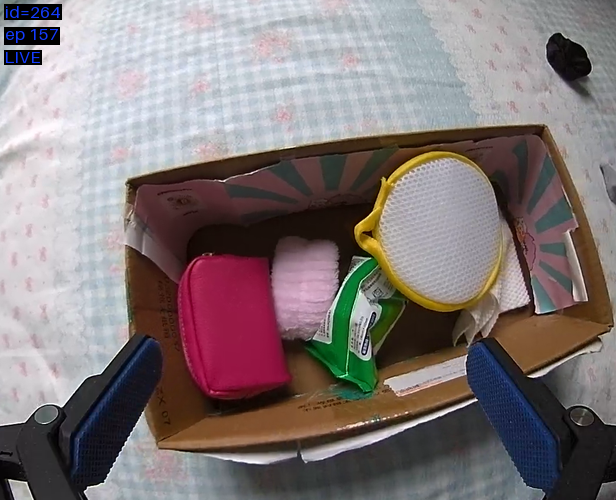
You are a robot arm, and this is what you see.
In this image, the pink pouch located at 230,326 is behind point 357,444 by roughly 5 centimetres.
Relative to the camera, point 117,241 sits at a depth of 31 centimetres.
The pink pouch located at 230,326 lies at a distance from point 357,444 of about 11 centimetres.
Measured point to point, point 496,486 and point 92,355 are 40 centimetres apart.
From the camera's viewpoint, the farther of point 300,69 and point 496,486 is point 300,69.
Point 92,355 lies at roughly 29 centimetres from the camera.
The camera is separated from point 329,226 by 31 centimetres.
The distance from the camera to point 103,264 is 31 centimetres.
